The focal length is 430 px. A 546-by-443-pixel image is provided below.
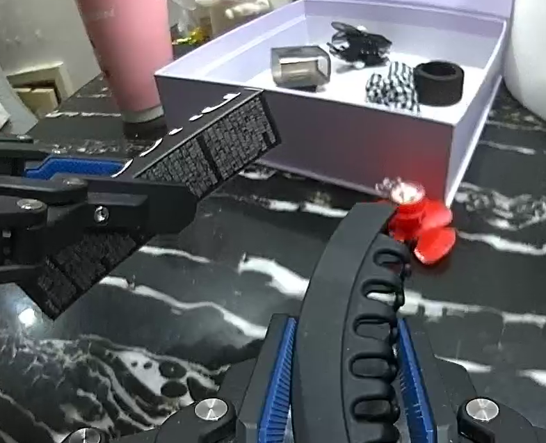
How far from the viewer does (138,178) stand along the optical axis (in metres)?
0.145

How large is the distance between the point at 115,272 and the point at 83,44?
849mm

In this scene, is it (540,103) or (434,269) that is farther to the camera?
(540,103)

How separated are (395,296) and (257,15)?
1.218 ft

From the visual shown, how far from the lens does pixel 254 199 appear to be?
26.5 cm

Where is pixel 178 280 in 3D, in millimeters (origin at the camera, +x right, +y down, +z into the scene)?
(-51, 31, 225)

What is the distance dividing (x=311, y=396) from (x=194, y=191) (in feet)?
0.295

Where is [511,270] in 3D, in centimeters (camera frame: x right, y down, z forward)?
(12.0, 2.6, 19.2)

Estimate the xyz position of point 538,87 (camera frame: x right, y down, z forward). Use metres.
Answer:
(0.209, -0.109, 0.284)

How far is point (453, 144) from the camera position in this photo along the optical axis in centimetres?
20.2

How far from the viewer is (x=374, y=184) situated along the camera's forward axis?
0.812 ft

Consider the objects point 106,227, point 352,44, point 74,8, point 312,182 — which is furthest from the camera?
point 74,8

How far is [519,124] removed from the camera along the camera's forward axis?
29.2 centimetres

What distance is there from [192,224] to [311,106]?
0.099 m

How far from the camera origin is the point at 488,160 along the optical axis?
26.2cm

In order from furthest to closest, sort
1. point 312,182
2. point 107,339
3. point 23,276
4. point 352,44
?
1. point 352,44
2. point 312,182
3. point 107,339
4. point 23,276

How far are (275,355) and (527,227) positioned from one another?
7.19 inches

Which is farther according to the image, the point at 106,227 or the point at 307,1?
the point at 307,1

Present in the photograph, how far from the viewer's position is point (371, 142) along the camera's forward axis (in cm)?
23.0

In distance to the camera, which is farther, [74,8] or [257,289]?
[74,8]

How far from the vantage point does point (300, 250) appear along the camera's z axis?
8.98 inches

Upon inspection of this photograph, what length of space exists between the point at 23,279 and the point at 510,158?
11.26 inches

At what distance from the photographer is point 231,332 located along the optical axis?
0.640ft
